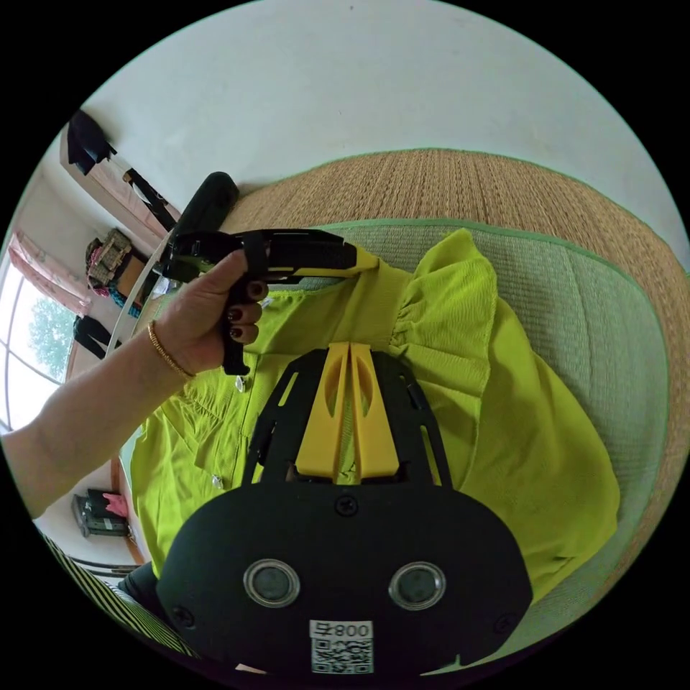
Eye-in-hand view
Comparing point x=364, y=287 with point x=441, y=295, the nearer to the camera is point x=441, y=295.
The actual distance between point x=396, y=462 and point x=441, y=295 is close to 11.6 centimeters.
Of point x=278, y=295 and point x=396, y=462, the camera is farther from point x=278, y=295.
Comparing point x=287, y=331 with point x=292, y=258, the object at greater depth is point x=287, y=331.
Going straight from point x=287, y=331 to point x=436, y=298 covers 14.7 centimeters.
Point x=436, y=298 lies at roughly 13.5 centimeters from the camera.
